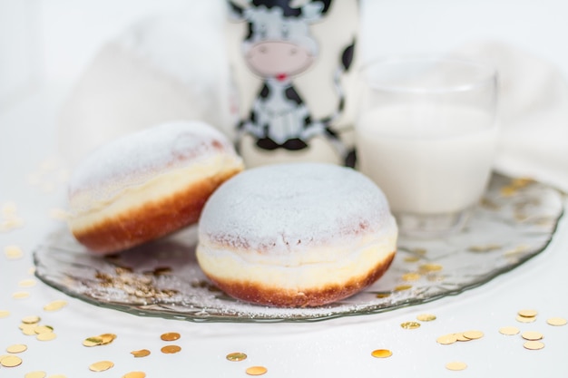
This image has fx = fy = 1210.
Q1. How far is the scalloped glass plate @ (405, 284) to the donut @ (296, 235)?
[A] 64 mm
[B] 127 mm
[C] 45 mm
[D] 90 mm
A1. A

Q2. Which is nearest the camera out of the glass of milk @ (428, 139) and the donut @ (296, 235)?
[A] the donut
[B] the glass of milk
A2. A

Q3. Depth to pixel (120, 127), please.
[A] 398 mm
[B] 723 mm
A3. B

